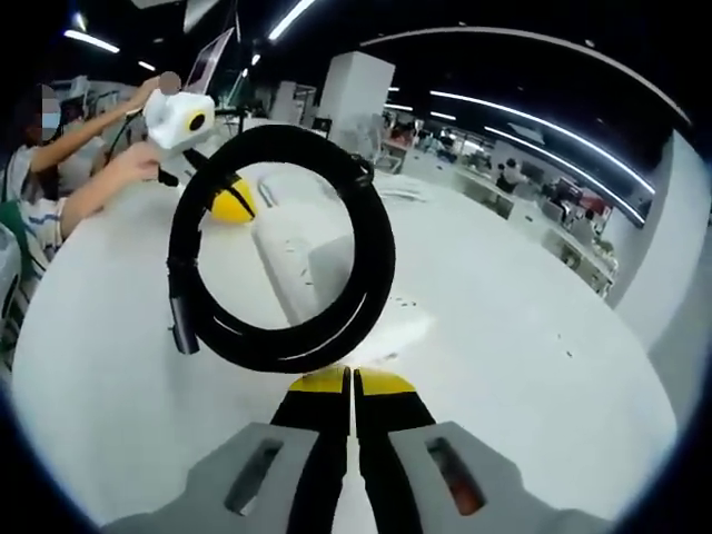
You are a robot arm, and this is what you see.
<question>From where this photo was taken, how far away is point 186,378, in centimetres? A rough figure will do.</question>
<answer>~11 cm</answer>
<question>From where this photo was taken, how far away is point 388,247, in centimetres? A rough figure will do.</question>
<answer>~9 cm</answer>
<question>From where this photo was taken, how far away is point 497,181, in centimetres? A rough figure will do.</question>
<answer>~252 cm</answer>
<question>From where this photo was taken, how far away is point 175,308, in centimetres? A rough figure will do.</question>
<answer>~7 cm</answer>
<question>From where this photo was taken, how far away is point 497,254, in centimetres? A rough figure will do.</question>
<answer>~41 cm</answer>
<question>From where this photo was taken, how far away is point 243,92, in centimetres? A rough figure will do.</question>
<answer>~111 cm</answer>
